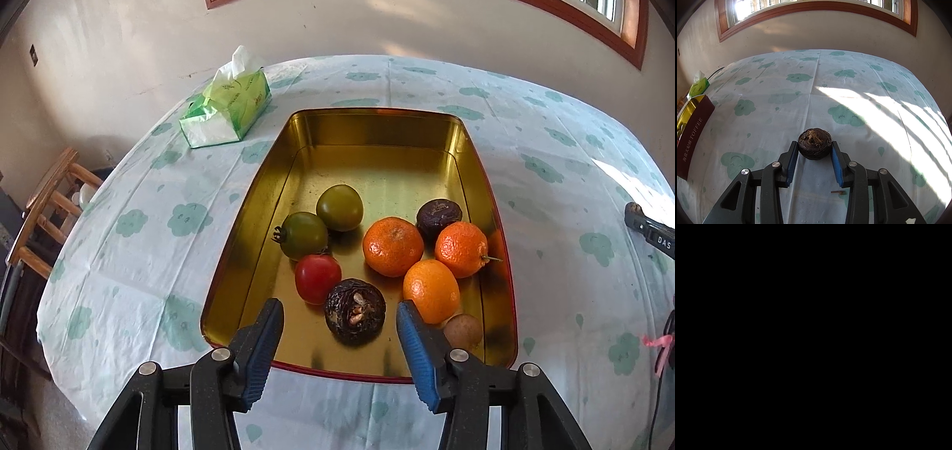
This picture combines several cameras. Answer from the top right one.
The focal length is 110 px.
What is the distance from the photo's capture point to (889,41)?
0.39 metres

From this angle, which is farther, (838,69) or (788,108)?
(838,69)

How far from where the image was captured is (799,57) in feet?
1.13

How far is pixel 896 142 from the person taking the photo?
12.5cm

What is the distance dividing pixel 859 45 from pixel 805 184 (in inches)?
27.08

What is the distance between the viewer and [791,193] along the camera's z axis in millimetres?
95

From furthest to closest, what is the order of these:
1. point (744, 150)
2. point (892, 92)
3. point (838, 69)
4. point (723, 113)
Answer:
1. point (838, 69)
2. point (892, 92)
3. point (723, 113)
4. point (744, 150)

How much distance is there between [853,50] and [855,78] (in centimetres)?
43.4

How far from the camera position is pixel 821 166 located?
116 millimetres

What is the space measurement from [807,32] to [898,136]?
66.1 cm

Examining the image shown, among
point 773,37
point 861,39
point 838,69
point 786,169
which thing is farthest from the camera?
point 773,37

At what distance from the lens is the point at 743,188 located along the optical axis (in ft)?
0.15

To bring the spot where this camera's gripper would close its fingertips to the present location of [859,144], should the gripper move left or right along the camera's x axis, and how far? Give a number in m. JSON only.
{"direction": "right", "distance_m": 0.060}

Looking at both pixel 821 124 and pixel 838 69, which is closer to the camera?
pixel 821 124

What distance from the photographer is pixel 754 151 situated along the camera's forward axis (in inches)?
5.06

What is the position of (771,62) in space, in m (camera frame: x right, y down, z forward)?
(-0.156, -0.201, 0.333)

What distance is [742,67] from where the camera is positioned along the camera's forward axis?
1.158 ft

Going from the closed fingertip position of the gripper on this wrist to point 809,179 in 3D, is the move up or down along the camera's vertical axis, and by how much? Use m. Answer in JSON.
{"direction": "down", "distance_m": 0.034}

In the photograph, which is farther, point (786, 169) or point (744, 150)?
point (744, 150)

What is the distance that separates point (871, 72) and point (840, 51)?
0.19 m

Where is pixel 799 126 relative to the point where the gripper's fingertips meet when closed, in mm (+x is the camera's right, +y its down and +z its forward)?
(-22, -23, 25)

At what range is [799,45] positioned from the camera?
0.55 m

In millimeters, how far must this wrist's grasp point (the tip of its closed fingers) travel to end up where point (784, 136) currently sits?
45

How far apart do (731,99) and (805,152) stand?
0.24m

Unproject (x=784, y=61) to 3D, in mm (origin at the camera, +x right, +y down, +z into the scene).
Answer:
(-103, -194, 326)

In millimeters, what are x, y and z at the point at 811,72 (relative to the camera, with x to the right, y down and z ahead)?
(-4, -116, 258)

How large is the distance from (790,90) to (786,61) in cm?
19.3
